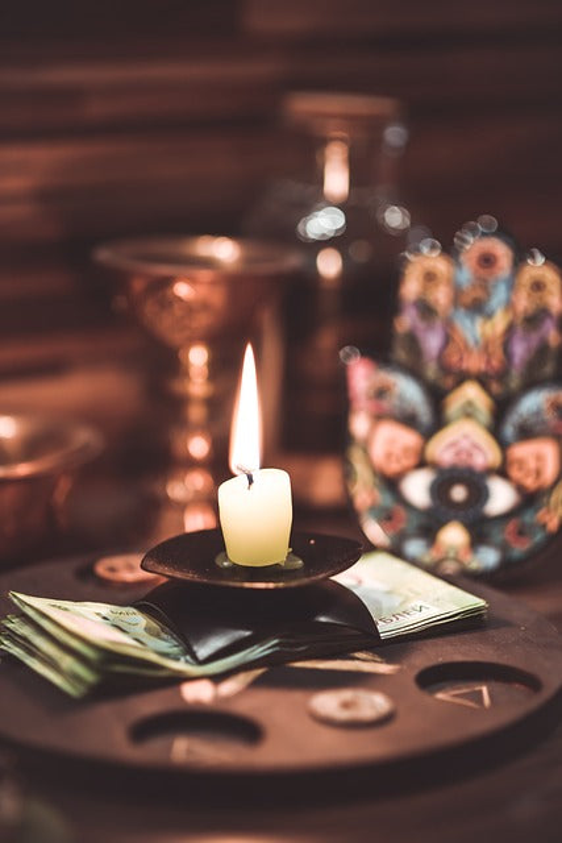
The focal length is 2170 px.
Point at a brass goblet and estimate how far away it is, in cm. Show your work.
Location: (204, 344)
Opposite edges: (202, 236), (204, 526)
Span in the image = √((204 - 202)² + (526 - 236)²) = 290 px
Actual span ≈ 11.8 cm
Depth = focal length × actual span / span in the image = 2170 × 11.8 / 290 = 88.3 cm
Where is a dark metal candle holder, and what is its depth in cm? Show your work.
Location: (212, 545)
Opposite edges: (141, 564), (359, 556)
Span in the image = √((359 - 141)² + (564 - 556)²) = 218 px
Actual span ≈ 6.6 cm
Depth = focal length × actual span / span in the image = 2170 × 6.6 / 218 = 65.7 cm
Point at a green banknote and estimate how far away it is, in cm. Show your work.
Location: (407, 596)
Opposite edges: (337, 574), (483, 615)
Span in the image = √((483 - 337)² + (615 - 574)²) = 152 px
Actual span ≈ 4.9 cm
Depth = focal length × actual span / span in the image = 2170 × 4.9 / 152 = 70.0 cm
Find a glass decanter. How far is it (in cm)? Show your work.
Location: (336, 250)
Opposite edges: (315, 451), (352, 95)
Span in the image = √((352 - 315)² + (451 - 95)²) = 358 px
Actual span ≈ 15.1 cm
Depth = focal length × actual span / span in the image = 2170 × 15.1 / 358 = 91.5 cm
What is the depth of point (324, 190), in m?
0.917
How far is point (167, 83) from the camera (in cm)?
93.1
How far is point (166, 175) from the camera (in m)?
0.944
